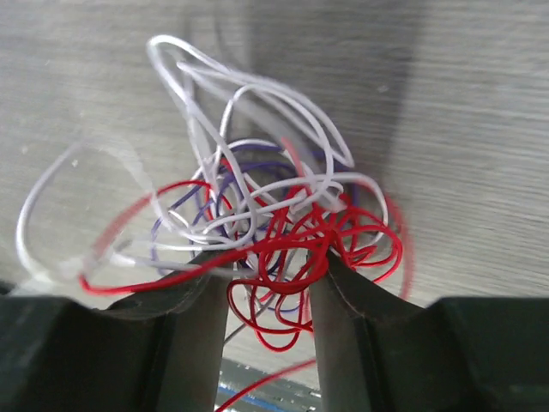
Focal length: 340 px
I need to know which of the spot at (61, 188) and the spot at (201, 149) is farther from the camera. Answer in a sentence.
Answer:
It would be the spot at (61, 188).
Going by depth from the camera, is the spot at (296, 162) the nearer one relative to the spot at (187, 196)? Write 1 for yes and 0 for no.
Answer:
1
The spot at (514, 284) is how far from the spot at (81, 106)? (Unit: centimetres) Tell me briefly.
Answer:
Just about 20.5 centimeters.
